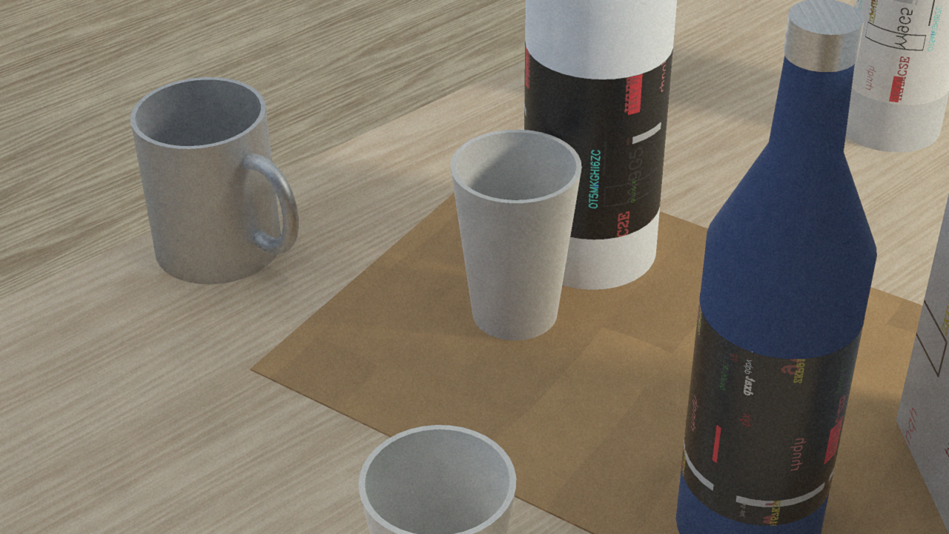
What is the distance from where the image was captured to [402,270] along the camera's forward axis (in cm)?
94.5

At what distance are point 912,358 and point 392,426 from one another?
0.29 metres

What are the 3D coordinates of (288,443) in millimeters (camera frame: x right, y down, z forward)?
(-106, 100, 824)

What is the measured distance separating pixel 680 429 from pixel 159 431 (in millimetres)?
298

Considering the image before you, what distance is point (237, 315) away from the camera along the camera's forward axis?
0.91m

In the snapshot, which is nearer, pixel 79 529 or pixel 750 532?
pixel 750 532

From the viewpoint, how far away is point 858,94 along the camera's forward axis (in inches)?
40.92

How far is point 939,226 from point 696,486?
13.74 inches

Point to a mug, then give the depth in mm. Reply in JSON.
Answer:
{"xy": [211, 183], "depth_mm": 891}

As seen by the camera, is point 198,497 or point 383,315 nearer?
point 198,497

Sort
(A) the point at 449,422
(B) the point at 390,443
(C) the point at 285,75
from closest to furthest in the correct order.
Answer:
(B) the point at 390,443, (A) the point at 449,422, (C) the point at 285,75

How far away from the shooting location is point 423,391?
0.85 m

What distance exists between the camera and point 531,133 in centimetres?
86.8

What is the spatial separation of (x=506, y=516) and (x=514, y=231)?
0.683 ft

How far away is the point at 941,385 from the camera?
760mm

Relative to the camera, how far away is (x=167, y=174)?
889 millimetres

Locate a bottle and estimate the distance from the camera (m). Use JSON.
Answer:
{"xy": [781, 304], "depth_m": 0.632}

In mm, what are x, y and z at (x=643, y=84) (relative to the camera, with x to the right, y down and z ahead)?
(98, -105, 842)

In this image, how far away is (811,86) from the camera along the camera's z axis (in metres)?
0.59
